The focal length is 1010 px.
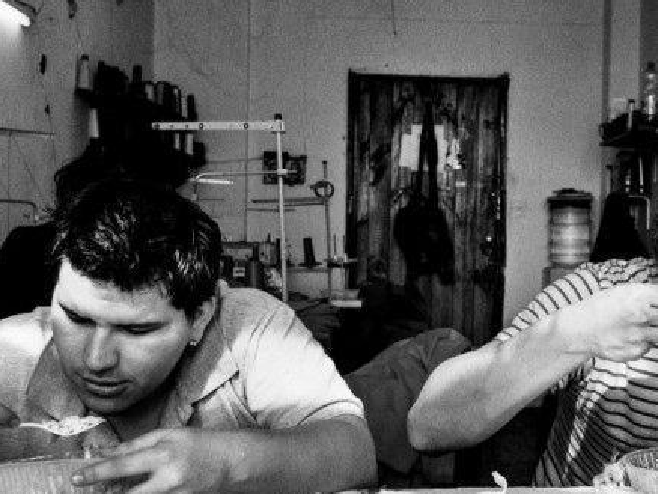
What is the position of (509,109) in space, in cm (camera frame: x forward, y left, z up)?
(847, -154, 117)

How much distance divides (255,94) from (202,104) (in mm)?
450

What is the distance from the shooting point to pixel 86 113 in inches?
278

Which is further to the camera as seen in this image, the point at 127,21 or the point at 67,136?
the point at 127,21

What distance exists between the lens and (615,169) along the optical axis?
8.12 m

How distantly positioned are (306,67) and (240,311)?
6635 millimetres

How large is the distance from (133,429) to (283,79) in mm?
6778

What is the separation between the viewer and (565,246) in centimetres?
791

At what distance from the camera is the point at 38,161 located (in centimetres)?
633

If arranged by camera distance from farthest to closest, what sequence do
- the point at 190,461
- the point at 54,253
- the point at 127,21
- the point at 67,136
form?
1. the point at 127,21
2. the point at 67,136
3. the point at 54,253
4. the point at 190,461

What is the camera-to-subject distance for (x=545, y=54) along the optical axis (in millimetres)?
8528

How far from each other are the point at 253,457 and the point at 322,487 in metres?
0.17

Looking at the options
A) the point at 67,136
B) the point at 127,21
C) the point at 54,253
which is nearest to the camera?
the point at 54,253

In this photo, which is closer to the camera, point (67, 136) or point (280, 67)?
point (67, 136)

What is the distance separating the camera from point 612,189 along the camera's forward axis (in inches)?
322

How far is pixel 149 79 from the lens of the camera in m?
8.62

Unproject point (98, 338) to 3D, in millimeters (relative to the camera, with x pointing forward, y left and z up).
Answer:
(1829, 398, -162)

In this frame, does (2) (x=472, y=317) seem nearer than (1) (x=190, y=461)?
No

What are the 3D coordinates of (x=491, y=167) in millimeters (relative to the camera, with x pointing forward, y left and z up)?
(8489, -1386, 673)

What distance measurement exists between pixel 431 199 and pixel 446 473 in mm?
6416

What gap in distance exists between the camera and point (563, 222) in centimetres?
792

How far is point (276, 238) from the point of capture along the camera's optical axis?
823 cm

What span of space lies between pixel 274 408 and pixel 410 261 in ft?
21.4
